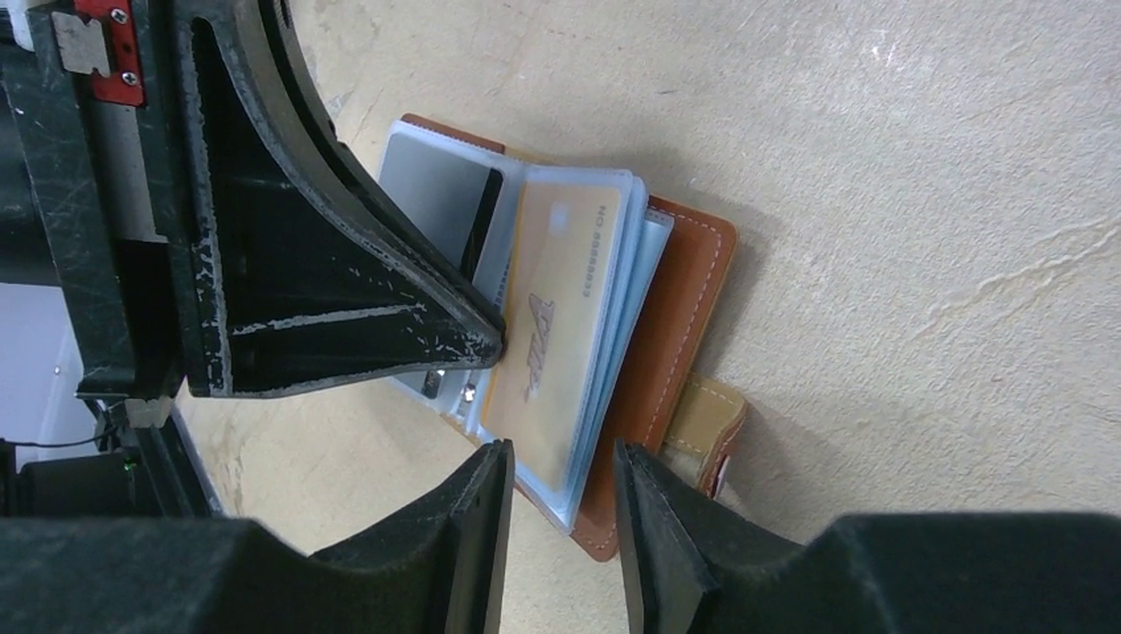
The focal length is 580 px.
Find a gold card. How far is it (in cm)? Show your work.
Position in the image: (534, 403)
Endpoints: (526, 467), (577, 184)
Span in the image = sqrt((577 - 526)^2 + (467 - 184)^2) = 288 px
Physical span ≈ 8.7 cm
Depth = focal length * physical span / span in the image = 580 * 8.7 / 288 = 17.5 cm
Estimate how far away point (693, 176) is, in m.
0.161
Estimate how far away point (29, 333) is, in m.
0.581
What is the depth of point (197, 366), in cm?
14.4
